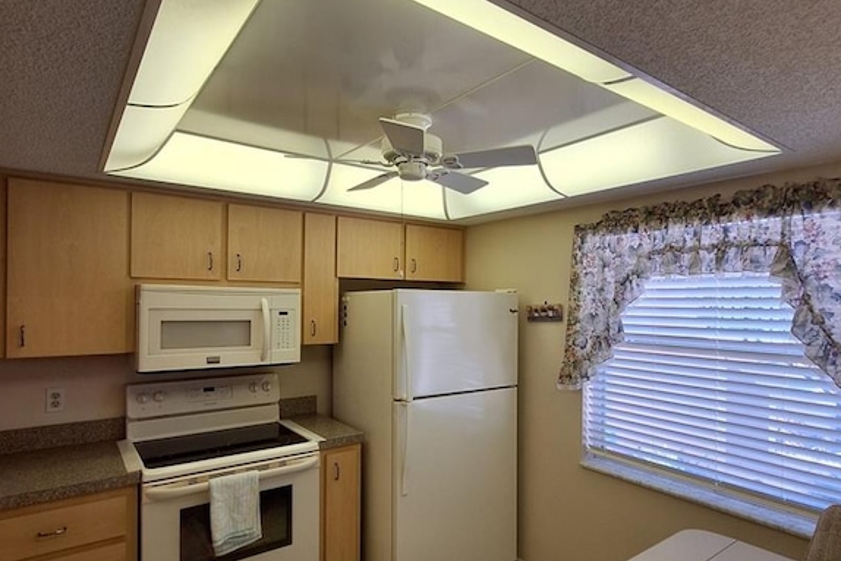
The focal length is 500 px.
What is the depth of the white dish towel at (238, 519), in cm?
230.3
